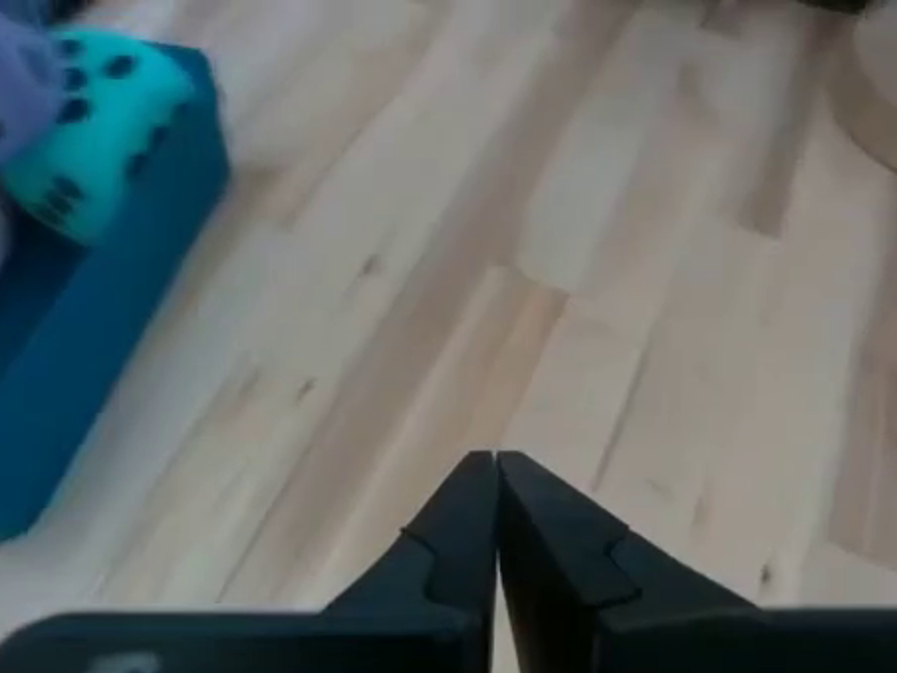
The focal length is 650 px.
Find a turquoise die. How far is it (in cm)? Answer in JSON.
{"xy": [68, 177], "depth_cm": 28.7}
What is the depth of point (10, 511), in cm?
25.7
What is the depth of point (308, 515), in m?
0.28
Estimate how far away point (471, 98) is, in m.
0.39
